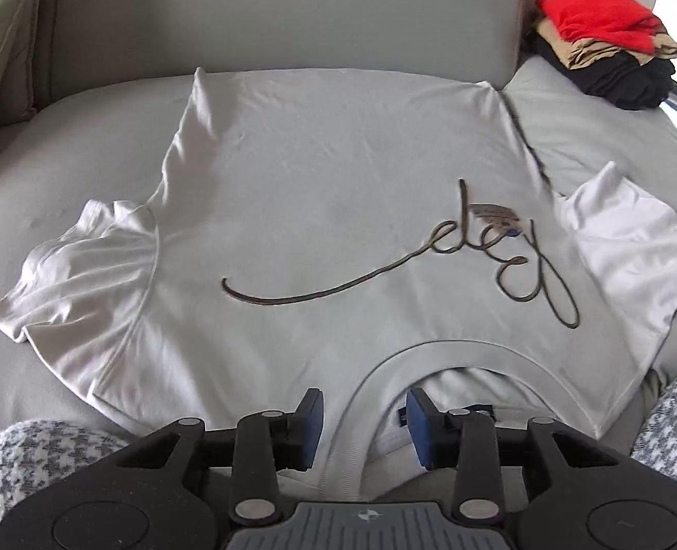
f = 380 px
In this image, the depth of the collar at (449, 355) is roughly 222 mm.
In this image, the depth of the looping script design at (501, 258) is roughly 290 mm.
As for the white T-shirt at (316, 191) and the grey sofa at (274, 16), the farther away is the grey sofa.
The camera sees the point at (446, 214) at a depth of 324 mm.
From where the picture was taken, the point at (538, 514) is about 50 mm away.
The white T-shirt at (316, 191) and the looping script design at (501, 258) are 169 mm apart.
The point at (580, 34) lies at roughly 428 mm from the camera.
